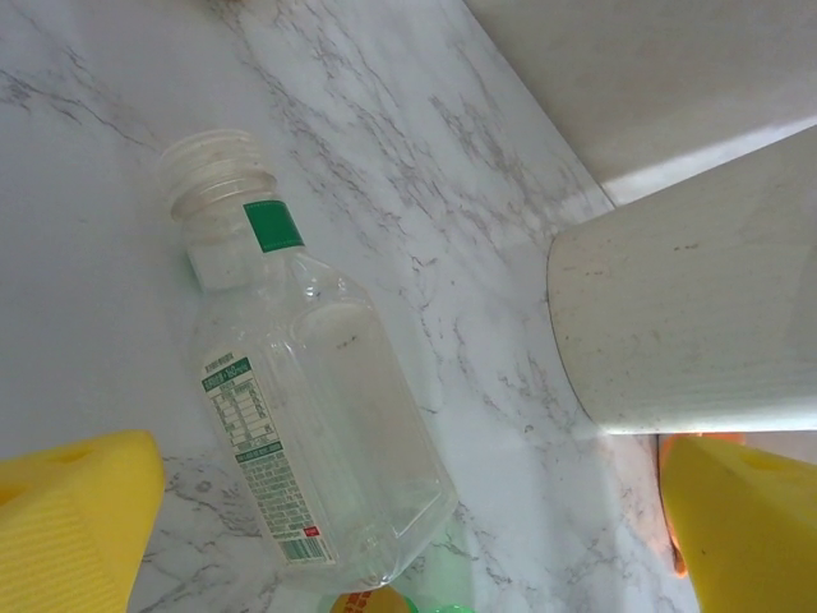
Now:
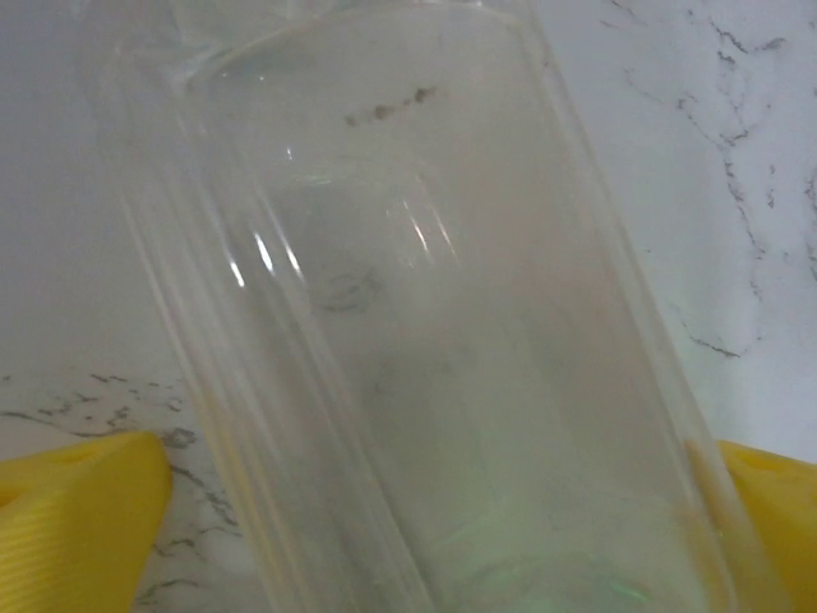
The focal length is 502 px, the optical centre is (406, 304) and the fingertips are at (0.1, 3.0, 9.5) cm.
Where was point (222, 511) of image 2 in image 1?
[227, 523]
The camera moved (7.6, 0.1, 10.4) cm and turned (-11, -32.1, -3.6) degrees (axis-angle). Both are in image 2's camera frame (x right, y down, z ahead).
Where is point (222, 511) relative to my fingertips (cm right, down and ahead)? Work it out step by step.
Match in image 1: (227, 523)
Lens distortion: small
With the camera's turn undone = (227, 523) rotated by (11, 32.1, 3.6) degrees = (510, 406)
Disparity in x = 510 - 222 = 288 px
Pixels from centre = 510 - 406 = 104 px
Depth = (focal length * move right - pixels from centre * move ahead) / disparity = (502 * 7.6 - 104 * 10.4) / 288 = (3815.2 - 1081.6) / 288 = 2733.6 / 288 = 9.5 cm
Right of the camera = (x - centre x) * depth / focal length = (222 - 406) * 9.5 / 502 = -3.5 cm
Down from the camera = (y - centre y) * depth / focal length = (511 - 304) * 9.5 / 502 = 3.9 cm
Offset = (right, down, depth) - fingertips = (-3.5, 3.9, 9.5) - (0.1, 3.0, 9.5) = (-3.6, 0.9, 0.0) cm
Between the fingers? maybe
